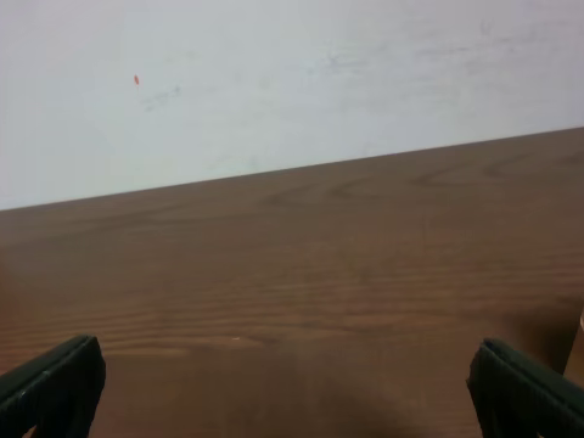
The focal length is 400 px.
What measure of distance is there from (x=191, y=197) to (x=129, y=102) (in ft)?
0.540

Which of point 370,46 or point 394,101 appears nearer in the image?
point 370,46

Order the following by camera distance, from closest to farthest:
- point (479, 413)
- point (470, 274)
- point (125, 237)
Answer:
point (479, 413), point (470, 274), point (125, 237)

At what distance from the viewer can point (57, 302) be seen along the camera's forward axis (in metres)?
0.413

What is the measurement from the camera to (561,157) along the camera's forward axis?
20.85 inches

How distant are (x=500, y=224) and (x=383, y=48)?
0.279 metres

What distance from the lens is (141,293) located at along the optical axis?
0.406 m

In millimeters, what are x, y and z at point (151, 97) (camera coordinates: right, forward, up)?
(-204, 568, 176)

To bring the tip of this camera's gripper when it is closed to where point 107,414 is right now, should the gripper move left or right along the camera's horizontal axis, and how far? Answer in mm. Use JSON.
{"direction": "left", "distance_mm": 133}

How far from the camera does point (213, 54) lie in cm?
53.5

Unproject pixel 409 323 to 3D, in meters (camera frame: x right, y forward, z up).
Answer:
(0.095, 0.323, -0.085)

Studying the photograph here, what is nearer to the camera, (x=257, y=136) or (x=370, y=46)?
(x=370, y=46)

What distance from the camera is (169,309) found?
379mm

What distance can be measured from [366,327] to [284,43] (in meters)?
0.390

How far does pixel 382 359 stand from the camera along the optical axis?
29.7cm

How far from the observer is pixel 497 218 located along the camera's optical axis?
17.04 inches

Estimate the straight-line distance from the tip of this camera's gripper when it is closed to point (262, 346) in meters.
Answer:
0.240

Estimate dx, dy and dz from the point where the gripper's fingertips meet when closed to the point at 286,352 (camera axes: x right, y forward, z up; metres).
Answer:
(-0.001, 0.220, -0.072)

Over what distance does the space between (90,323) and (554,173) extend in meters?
0.560

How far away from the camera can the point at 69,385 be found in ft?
0.274

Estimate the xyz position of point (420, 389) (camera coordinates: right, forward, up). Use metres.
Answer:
(0.088, 0.272, -0.117)

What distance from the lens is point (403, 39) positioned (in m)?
0.529

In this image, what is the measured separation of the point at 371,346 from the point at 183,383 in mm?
149

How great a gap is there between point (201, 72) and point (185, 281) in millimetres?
303

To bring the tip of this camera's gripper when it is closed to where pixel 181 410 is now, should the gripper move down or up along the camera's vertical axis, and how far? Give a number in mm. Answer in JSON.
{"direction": "down", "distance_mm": 104}

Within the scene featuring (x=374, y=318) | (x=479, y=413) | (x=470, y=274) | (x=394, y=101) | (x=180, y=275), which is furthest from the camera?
(x=394, y=101)
